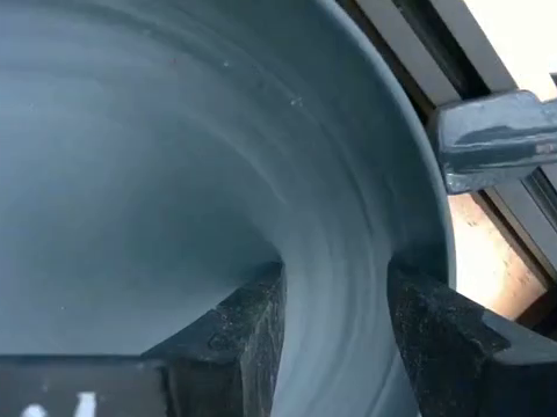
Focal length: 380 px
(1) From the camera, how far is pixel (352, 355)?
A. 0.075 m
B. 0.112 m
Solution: B.
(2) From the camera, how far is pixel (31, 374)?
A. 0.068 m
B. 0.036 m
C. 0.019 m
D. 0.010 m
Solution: B.
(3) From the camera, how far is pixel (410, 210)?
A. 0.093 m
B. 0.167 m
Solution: A.
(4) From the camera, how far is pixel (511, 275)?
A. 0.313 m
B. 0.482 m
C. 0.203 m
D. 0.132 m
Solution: D.
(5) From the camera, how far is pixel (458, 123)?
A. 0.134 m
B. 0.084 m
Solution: B.
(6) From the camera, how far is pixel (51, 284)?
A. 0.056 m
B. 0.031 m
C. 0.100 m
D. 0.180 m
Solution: C.
